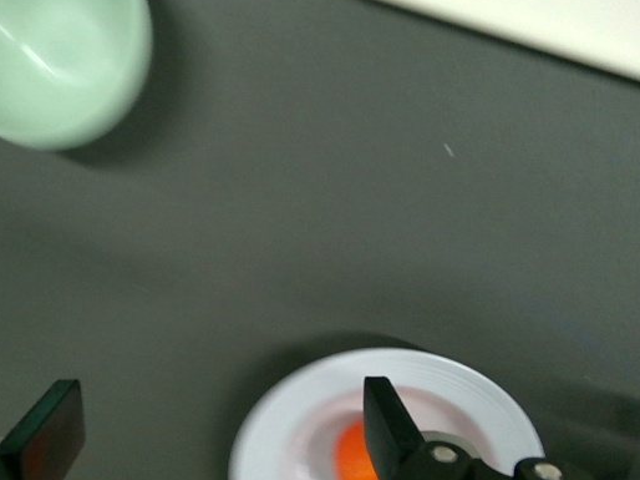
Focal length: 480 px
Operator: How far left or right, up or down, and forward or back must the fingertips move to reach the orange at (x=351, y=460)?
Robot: right 7.5 cm, down 10.8 cm and forward 15.0 cm
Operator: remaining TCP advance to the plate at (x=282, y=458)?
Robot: 18.4 cm
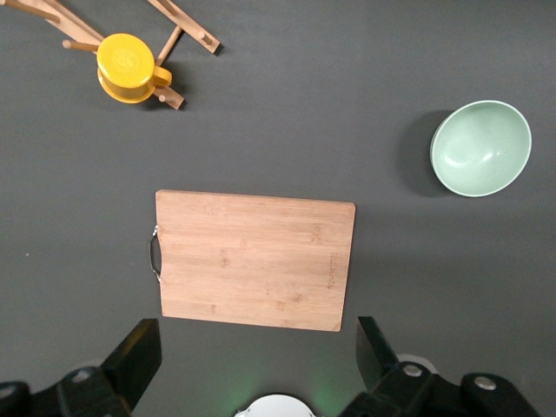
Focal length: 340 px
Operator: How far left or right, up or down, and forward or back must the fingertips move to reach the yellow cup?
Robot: left 18.4 cm, up 22.3 cm and forward 27.8 cm
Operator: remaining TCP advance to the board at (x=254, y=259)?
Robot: 41.2 cm
